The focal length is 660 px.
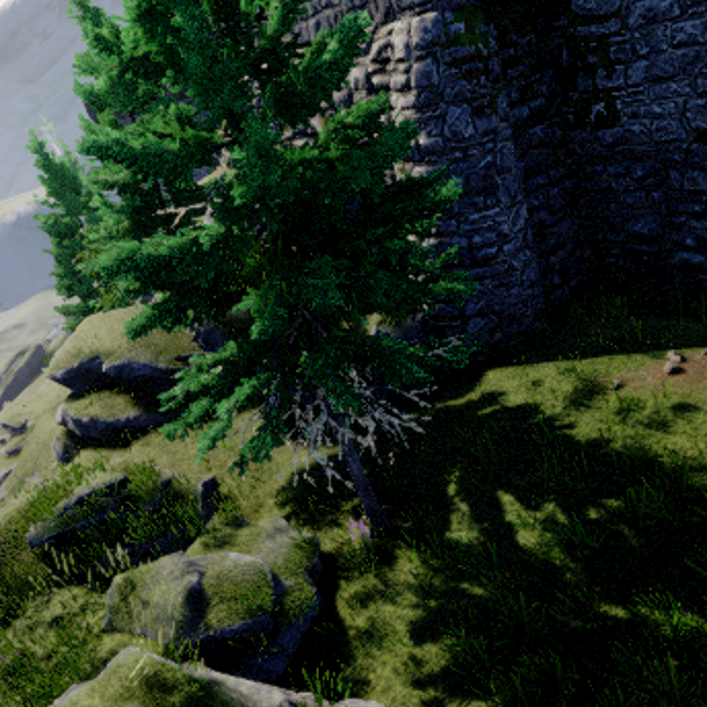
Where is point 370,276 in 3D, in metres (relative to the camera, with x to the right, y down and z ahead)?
(0.19, -1.01, 8.69)

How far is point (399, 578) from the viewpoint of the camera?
1162cm

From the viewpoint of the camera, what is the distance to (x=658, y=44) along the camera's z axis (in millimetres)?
15624

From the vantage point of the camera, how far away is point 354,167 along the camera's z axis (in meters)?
8.64

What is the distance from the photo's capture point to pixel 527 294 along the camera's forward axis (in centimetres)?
1663

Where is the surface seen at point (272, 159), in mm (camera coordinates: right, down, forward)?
(-1018, -2357, 7928)

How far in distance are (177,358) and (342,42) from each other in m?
14.1

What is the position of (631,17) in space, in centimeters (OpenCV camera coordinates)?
(628, -769, 1572)

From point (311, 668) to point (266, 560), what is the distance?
6.82 feet

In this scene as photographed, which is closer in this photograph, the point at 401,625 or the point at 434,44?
the point at 401,625

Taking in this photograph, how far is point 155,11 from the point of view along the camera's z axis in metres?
7.86

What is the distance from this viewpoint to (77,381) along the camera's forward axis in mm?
22675

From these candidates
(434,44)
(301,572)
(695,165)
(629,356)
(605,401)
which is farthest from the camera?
(695,165)

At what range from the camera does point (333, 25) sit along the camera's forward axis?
18244mm

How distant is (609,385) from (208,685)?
9.39 m

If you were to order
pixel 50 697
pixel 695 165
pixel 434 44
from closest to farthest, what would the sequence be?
pixel 50 697
pixel 434 44
pixel 695 165

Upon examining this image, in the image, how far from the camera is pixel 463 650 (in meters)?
9.98

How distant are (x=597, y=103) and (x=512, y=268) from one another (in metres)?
5.00

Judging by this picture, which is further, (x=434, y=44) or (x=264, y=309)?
(x=434, y=44)

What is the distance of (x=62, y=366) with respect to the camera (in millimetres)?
22927

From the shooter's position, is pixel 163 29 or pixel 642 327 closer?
pixel 163 29

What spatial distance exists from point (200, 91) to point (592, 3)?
476 inches

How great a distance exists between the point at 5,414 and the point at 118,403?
173 ft
